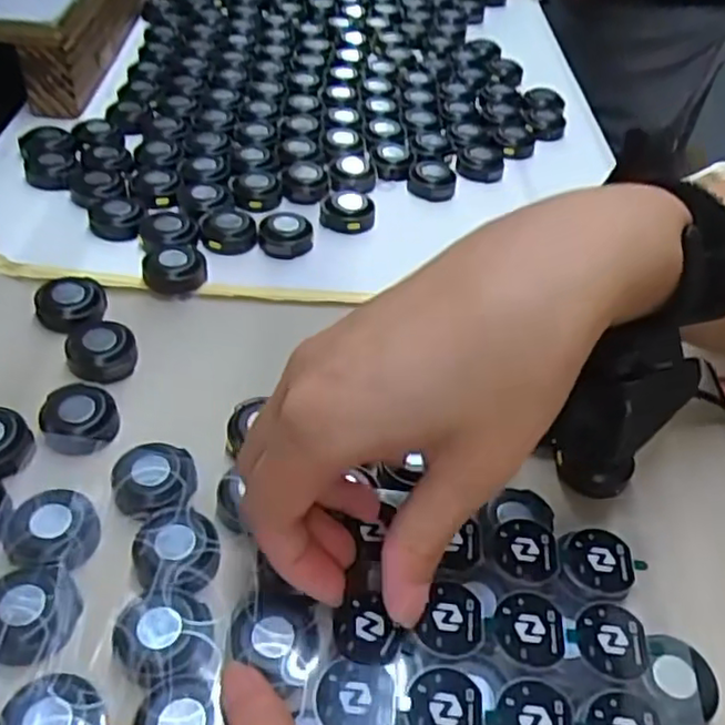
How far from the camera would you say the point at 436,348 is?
0.606 ft

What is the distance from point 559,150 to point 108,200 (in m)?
0.296

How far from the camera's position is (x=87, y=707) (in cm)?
20.9

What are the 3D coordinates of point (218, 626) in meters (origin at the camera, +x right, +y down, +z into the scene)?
(-0.046, 0.085, 0.227)

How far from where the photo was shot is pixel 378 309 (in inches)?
7.88

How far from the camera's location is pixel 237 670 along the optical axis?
0.704 ft

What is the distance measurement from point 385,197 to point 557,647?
0.275 m

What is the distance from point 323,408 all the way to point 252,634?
87mm

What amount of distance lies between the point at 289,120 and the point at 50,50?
0.491 ft

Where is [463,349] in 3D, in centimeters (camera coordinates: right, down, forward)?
(2.6, -0.3, 18.4)

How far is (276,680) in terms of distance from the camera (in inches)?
8.69

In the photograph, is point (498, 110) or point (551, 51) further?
point (551, 51)

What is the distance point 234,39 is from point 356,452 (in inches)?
18.17

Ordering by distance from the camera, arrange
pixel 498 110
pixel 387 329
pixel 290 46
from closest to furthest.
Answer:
1. pixel 387 329
2. pixel 498 110
3. pixel 290 46

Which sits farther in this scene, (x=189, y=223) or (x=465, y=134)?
(x=465, y=134)

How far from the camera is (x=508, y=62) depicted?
54.8 centimetres

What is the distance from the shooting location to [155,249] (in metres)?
0.362

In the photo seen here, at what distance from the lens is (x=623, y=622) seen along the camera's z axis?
237 mm

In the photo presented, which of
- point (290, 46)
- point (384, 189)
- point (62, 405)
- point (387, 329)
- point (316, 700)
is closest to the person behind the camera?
point (387, 329)

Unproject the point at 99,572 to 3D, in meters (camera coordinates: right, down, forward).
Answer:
(-0.093, 0.074, 0.250)

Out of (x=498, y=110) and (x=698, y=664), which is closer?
(x=698, y=664)

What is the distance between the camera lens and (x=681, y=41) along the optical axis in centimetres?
87.2

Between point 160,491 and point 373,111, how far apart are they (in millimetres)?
324
